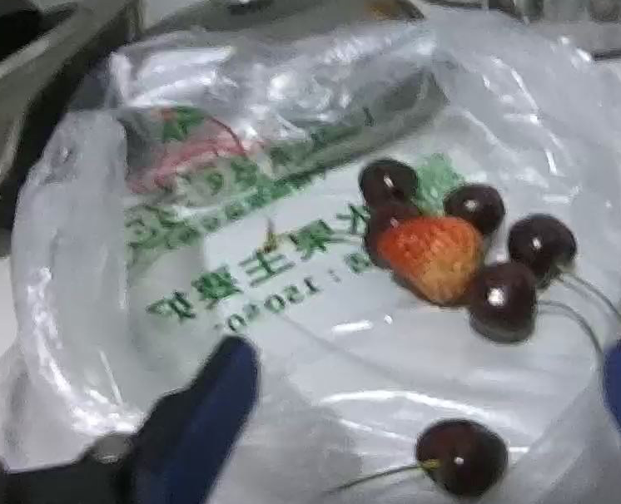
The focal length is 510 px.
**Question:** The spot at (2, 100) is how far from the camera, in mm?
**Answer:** 290 millimetres

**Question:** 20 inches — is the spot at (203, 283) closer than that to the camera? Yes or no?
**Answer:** Yes

